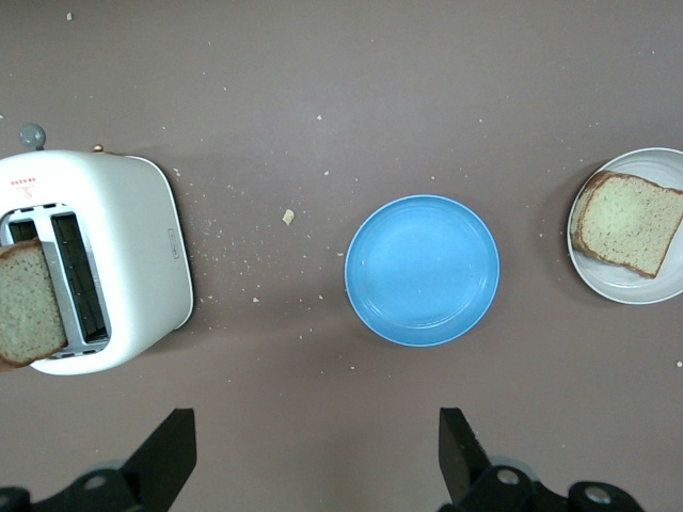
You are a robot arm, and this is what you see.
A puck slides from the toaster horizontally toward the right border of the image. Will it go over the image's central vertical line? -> Yes
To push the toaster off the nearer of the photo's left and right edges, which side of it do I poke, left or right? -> Right
